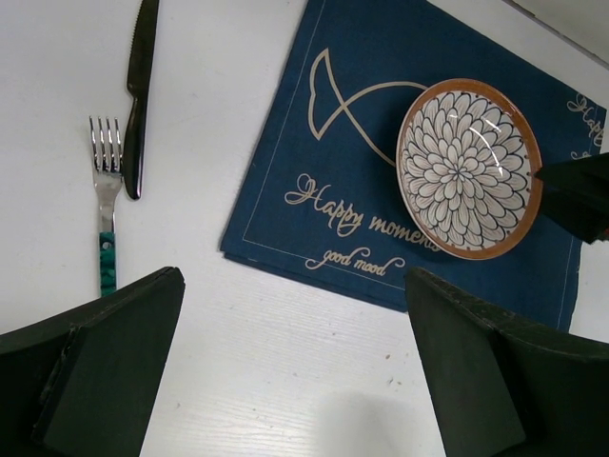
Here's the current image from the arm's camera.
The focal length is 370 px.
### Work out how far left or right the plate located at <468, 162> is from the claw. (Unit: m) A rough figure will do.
0.20 m to the right, roughly.

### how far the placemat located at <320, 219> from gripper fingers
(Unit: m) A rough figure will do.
Estimated at 0.24 m.

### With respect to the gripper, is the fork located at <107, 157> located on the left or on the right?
left

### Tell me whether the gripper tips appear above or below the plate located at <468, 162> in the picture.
The gripper tips appear below the plate located at <468, 162> in the picture.

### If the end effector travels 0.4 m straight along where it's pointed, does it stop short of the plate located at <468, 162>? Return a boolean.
False

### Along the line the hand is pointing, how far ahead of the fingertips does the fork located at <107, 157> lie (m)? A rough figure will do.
Still 0.18 m.

